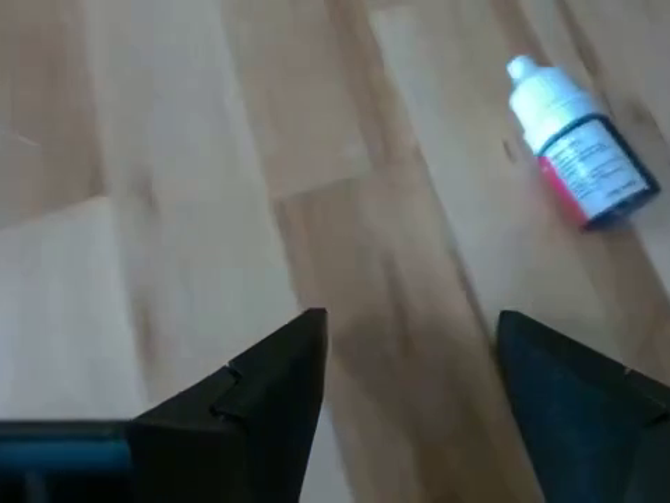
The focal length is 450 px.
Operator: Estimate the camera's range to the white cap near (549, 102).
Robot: Approximately 10.9 centimeters.
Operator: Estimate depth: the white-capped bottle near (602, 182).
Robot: Approximately 10.1 centimeters.
